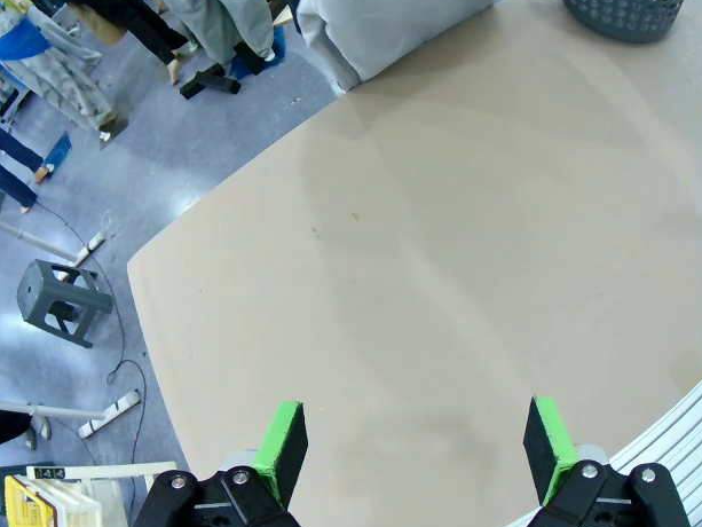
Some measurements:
<question>does the training pants at (381, 25) sit further than 40 centimetres away from the lens
Return a boolean.</question>
<answer>true</answer>
<question>does the spot at pixel (440, 461) sit further than 77 centimetres away from the lens
Return a boolean.</question>
<answer>false</answer>
<question>does the spot at pixel (553, 202) sit further than 100 centimetres away from the lens
Return a boolean.</question>
<answer>false</answer>
<question>does the spot at pixel (83, 355) sit further than 300 centimetres away from the lens
Return a boolean.</question>
<answer>false</answer>
<question>does the spot at pixel (341, 419) sit further than 90 centimetres away from the lens
Return a boolean.</question>
<answer>false</answer>
<question>does the spot at pixel (8, 109) sit further than 200 centimetres away from the lens
Return a boolean.</question>
<answer>true</answer>
